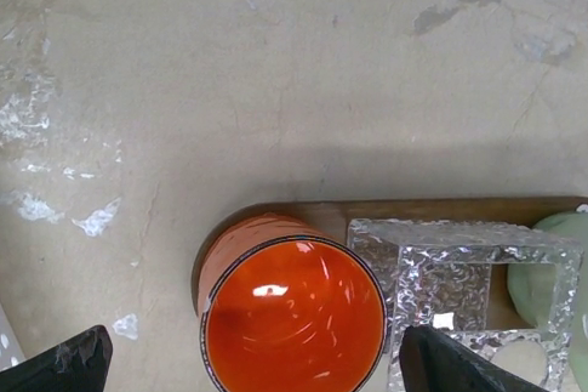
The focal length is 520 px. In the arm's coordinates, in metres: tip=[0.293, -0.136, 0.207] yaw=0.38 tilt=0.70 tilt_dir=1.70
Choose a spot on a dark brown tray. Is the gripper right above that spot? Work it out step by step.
Dark brown tray: pixel (331, 211)
Spot straight below the gripper: (236, 279)
Error right in the picture ≈ 0.067 m
Error up in the picture ≈ 0.022 m
Picture right, in the arm's axes = (cos(yaw), sin(yaw)) = (cos(0.38), sin(0.38)) = (0.929, 0.371)
Picture up, in the arm's axes = (-sin(yaw), cos(yaw)) = (-0.371, 0.929)
Move = error right × picture right + error up × picture up = 0.067 × (0.929, 0.371) + 0.022 × (-0.371, 0.929) = (0.054, 0.045) m
Goal = tip + move = (0.293, -0.136) + (0.054, 0.045) = (0.347, -0.091) m
Distance to move = √(0.054² + 0.045²) = 0.070 m
Lined up (within 0.02 m)? 0.070 ≥ 0.02, so no
